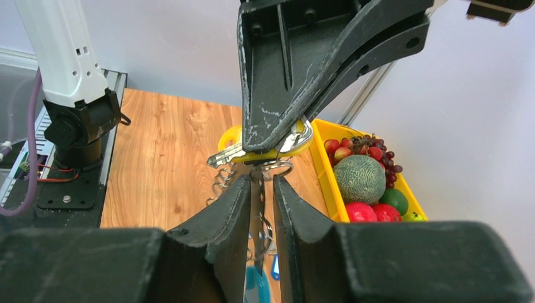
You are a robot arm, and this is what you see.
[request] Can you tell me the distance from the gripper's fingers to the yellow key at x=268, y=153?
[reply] roughly 2.9 centimeters
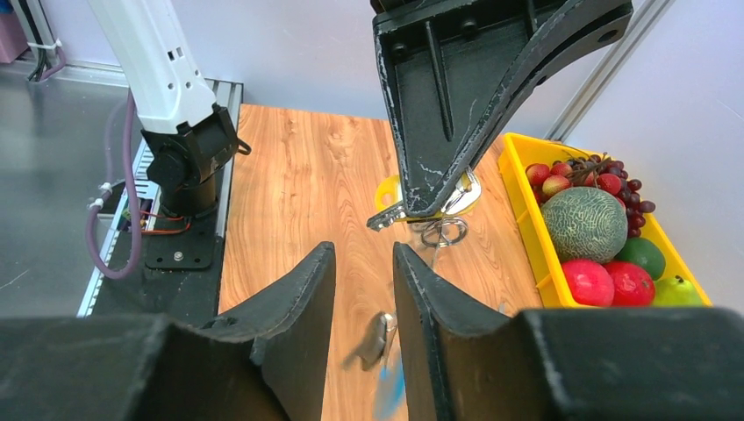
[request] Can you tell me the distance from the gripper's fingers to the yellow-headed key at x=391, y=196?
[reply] roughly 3.9 centimeters
